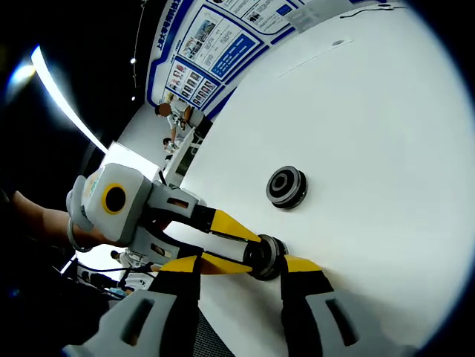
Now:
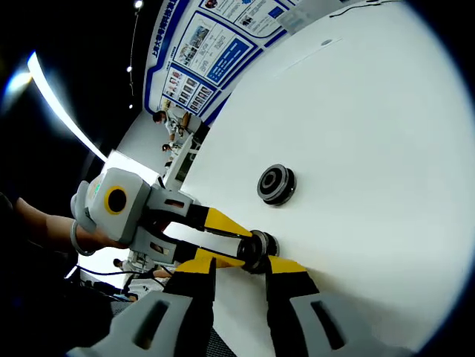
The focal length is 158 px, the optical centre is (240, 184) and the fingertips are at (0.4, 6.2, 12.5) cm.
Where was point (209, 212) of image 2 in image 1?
[216, 214]
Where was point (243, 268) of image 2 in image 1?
[250, 274]
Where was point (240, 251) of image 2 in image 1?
[246, 255]
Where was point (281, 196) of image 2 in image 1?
[292, 200]
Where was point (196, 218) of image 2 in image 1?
[201, 220]
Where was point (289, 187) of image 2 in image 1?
[301, 191]
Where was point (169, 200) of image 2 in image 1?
[172, 199]
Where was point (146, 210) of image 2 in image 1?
[147, 208]
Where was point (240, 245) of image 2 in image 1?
[247, 249]
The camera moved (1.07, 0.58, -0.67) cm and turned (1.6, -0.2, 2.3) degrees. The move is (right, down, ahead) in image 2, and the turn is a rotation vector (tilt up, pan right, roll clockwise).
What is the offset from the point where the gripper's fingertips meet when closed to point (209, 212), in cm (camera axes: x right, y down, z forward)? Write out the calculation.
Match in image 1: (216, 214)
Lens distortion: small
Without the rotation = (216, 214) rotated by (-1.6, 0.2, -2.3) degrees = (218, 220)
Disparity in x = 218 - 209 = 9 px, too small to triangulate
Depth by eye: about 14.8 cm
Right of the camera = (x - centre x) * depth / focal length = (209 - 240) * 14.8 / 158 = -2.9 cm
Down from the camera = (y - centre y) * depth / focal length = (212 - 184) * 14.8 / 158 = 2.6 cm
Offset = (right, down, depth) - fingertips = (-2.9, 2.6, 14.8) - (0.4, 6.2, 12.5) = (-3.3, -3.6, 2.3) cm
Between the fingers? no
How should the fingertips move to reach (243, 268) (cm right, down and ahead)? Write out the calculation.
Match in image 1: (250, 274)
Lens distortion: too large to triangulate
Depth by eye: about 13.5 cm
Right of the camera: about 0.3 cm
Down from the camera: about 8.1 cm
Offset = (right, down, depth) - fingertips = (0.3, 8.1, 13.5) - (0.4, 6.2, 12.5) = (-0.1, 1.9, 1.0) cm
Between the fingers? no
